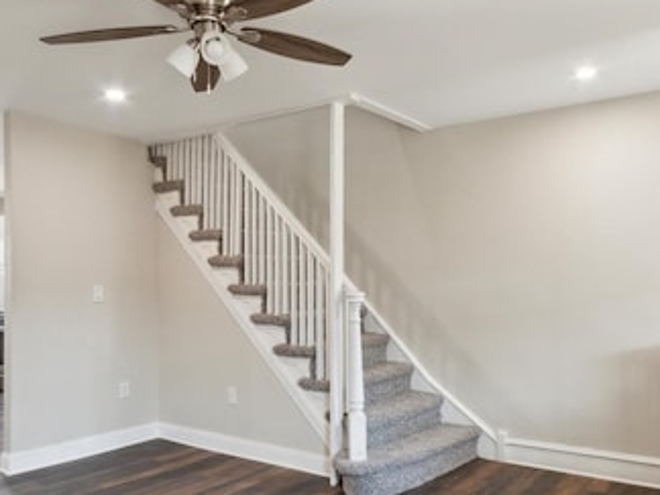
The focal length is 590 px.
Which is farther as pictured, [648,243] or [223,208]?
[223,208]

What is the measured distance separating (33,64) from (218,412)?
260 cm

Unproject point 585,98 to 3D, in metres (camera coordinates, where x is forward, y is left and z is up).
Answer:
(3.74, -1.61, 0.92)

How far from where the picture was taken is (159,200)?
511 centimetres

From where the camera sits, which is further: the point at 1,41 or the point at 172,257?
the point at 172,257

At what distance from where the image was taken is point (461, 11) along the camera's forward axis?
2.65 meters

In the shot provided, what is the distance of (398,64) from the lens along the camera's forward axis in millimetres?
3258

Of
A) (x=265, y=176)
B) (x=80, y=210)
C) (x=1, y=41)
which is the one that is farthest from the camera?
(x=265, y=176)

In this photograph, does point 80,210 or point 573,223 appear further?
point 80,210

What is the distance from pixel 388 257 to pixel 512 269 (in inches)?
40.9

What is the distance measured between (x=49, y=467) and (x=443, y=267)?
3.11 metres

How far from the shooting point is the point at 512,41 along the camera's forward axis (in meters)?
2.93

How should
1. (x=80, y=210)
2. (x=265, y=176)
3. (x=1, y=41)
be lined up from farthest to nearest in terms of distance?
(x=265, y=176) > (x=80, y=210) > (x=1, y=41)

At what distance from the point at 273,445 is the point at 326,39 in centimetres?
270

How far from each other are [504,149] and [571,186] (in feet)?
1.80

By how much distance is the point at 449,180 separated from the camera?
4.40 m

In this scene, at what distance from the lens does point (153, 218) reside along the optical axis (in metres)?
5.10

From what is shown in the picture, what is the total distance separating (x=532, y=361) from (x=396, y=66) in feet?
6.93

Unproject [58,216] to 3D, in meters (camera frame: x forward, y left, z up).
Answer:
(4.42, 1.91, 0.19)

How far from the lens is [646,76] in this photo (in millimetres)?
3341

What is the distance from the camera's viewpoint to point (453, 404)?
13.9 feet

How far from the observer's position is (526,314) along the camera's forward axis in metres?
3.96

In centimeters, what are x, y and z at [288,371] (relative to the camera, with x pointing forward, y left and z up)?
(415, 28, -88)
